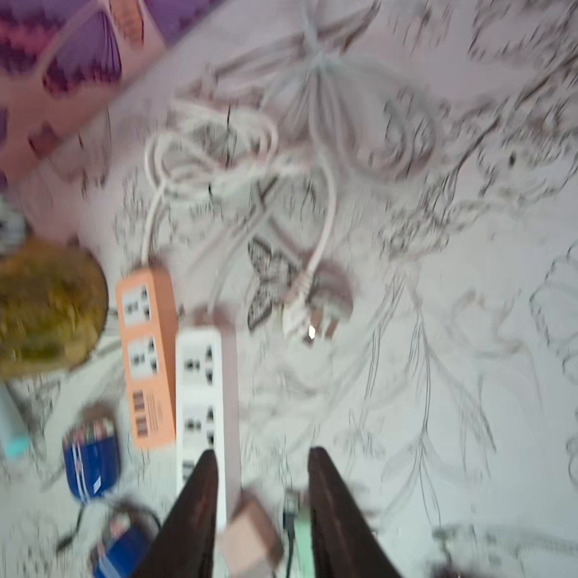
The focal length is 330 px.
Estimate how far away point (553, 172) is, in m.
0.25
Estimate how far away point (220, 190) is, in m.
0.33
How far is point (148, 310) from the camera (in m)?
0.32
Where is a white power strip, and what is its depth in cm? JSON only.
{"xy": [207, 388], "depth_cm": 29.1}
